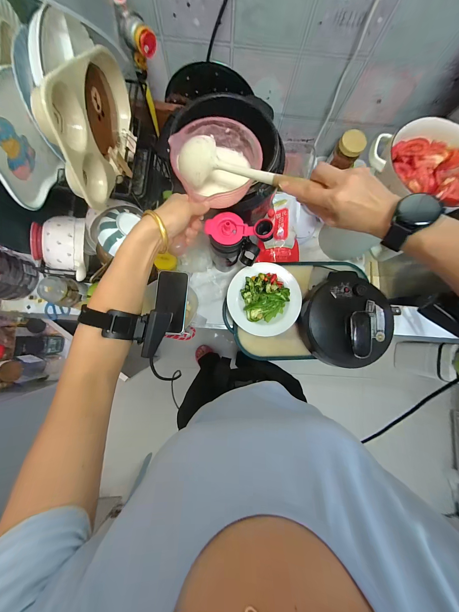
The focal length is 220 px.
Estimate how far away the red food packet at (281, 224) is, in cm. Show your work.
Endpoints: (278, 193), (278, 263)
Actual size ≈ 21.5 cm
Size in pixels = 263 − 193 = 70 px
Distance from the camera = focal length × actual size / size in pixels = 220 × 21.5 / 70 = 67.6 cm
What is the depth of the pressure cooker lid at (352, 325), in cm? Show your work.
Endpoints: (346, 270), (346, 368)
Actual size ≈ 26.9 cm
Size in pixels = 368 − 270 = 98 px
Distance from the camera = focal length × actual size / size in pixels = 220 × 26.9 / 98 = 60.4 cm
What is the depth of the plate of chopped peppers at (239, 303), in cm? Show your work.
Endpoints: (226, 299), (302, 299)
Actual size ≈ 22.3 cm
Size in pixels = 302 − 226 = 76 px
Distance from the camera = focal length × actual size / size in pixels = 220 × 22.3 / 76 = 64.6 cm
